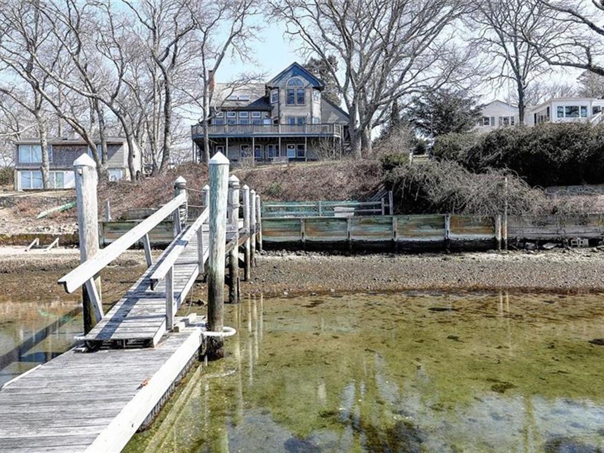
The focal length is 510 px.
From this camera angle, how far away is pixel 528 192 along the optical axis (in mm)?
17340

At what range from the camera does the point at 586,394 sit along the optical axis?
220 inches

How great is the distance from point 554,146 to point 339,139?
2154 cm

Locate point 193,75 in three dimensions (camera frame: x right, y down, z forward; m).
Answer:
(-7.49, -10.48, 34.78)

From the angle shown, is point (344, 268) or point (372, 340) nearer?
point (372, 340)

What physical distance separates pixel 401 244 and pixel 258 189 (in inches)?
442

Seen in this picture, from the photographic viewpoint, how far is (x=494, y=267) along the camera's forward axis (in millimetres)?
14221

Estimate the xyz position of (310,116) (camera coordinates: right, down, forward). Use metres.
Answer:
(0.71, -8.84, 40.66)

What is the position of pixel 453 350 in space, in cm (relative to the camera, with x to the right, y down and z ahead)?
(214, 176, 721)

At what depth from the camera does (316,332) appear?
8.30 m

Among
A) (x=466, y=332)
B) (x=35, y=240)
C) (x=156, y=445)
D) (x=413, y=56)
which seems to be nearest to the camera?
(x=156, y=445)

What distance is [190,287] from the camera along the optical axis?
7019 millimetres

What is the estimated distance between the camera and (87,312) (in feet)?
19.7

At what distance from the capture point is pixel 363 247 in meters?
17.4

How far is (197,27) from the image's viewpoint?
30930 mm

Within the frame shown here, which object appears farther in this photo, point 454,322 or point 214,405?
point 454,322

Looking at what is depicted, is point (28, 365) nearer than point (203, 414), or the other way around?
point (203, 414)

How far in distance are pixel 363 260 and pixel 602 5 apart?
65.9 ft

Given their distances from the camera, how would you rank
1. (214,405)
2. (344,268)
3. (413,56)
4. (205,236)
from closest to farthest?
(214,405)
(205,236)
(344,268)
(413,56)

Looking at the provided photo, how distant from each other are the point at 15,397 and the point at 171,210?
10.9ft

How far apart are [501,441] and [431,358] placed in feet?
7.74

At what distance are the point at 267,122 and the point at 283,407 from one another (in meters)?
38.1

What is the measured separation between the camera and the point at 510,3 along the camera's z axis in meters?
31.1
